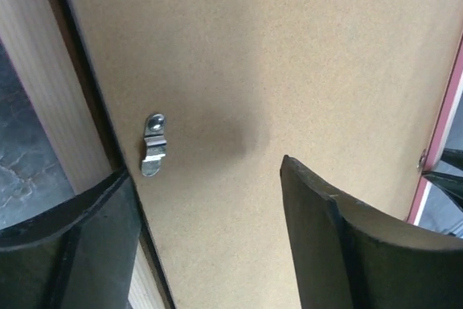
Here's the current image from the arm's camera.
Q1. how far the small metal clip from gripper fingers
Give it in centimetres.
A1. That's about 2.7 cm.

